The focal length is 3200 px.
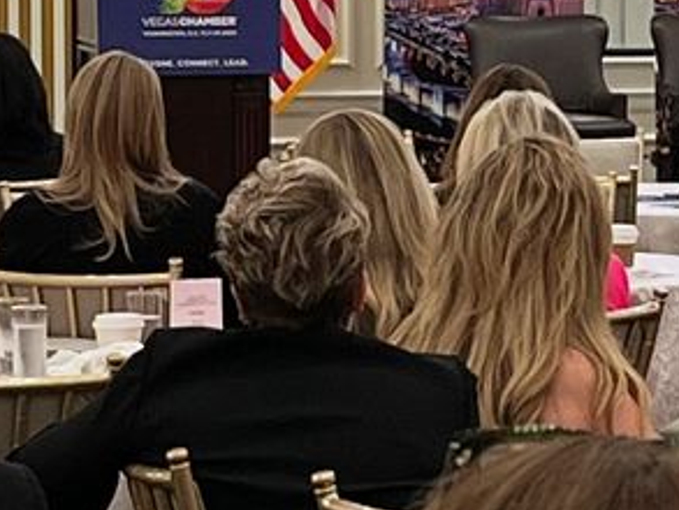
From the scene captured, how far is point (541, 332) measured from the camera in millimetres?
4694

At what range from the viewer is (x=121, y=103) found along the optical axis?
7.11 metres

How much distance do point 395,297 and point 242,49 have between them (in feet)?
14.9

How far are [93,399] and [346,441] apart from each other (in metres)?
0.63

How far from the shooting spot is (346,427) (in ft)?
14.4

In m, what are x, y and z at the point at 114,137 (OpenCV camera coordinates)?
(-0.50, -0.26, 7.16)

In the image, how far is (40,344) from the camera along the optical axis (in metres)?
5.93

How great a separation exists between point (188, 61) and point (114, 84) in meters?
2.95

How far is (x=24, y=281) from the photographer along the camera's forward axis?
258 inches

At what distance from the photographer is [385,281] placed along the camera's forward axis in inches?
223

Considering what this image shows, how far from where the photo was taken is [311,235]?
4.41 m

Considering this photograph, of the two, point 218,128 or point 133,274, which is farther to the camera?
point 218,128

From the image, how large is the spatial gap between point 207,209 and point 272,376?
281 cm

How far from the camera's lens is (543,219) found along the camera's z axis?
4.74 metres

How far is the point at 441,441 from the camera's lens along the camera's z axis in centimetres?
438

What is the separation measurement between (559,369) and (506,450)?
326 cm

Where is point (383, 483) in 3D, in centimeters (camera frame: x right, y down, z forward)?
(6, 31, 435)

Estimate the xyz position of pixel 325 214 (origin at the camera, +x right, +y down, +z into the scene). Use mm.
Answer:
(-19, -56, 4460)

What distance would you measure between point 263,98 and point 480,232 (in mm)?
5366
